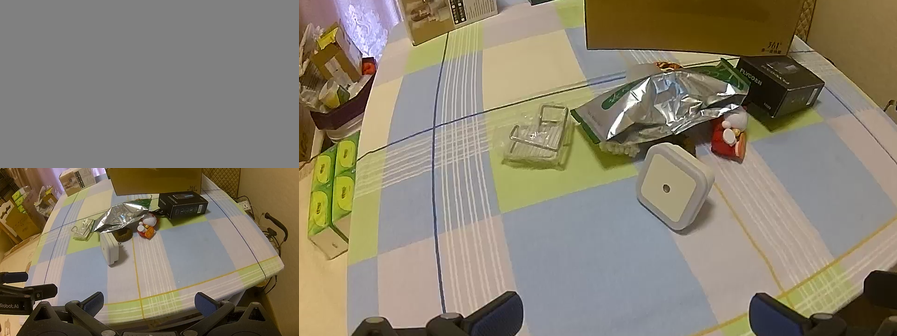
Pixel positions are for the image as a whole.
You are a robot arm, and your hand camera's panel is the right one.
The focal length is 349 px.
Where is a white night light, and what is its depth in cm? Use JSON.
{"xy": [675, 185], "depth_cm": 31.3}
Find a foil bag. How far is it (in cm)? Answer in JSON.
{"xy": [665, 108], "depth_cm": 36.6}
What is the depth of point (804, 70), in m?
0.445
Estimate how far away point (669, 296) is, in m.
0.303
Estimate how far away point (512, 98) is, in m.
0.441
